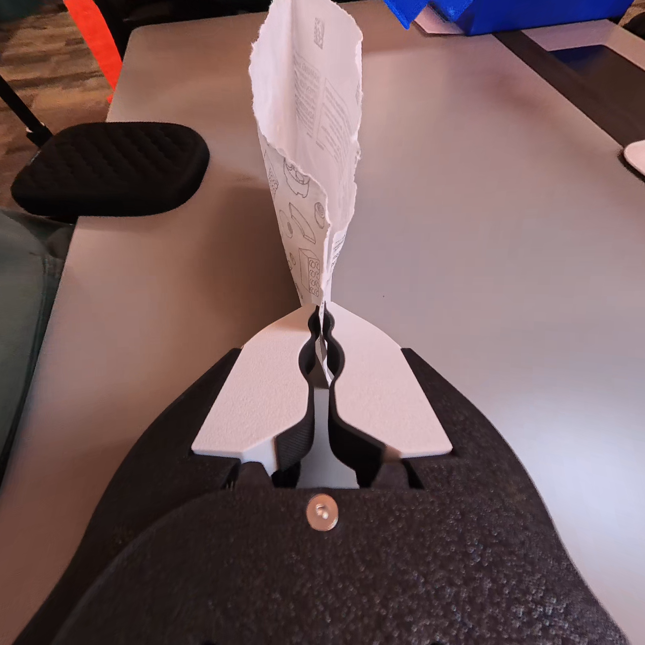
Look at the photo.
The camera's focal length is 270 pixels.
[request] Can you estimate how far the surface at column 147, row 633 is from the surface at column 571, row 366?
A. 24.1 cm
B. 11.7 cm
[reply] A
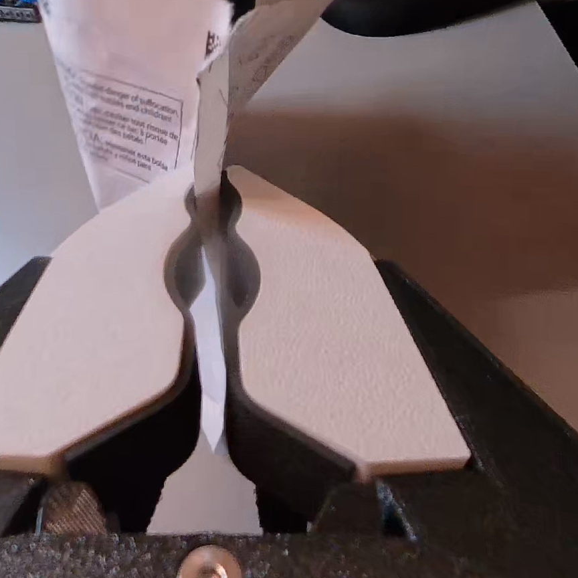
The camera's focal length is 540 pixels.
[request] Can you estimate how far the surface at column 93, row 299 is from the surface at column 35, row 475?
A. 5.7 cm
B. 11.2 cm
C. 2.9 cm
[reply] C
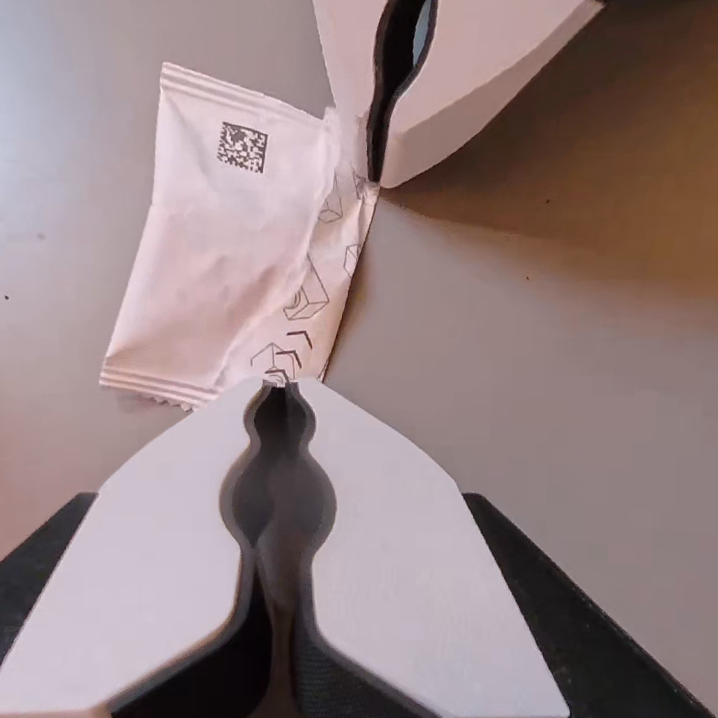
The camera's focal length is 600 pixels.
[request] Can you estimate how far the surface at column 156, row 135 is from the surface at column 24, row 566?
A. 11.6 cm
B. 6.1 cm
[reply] A
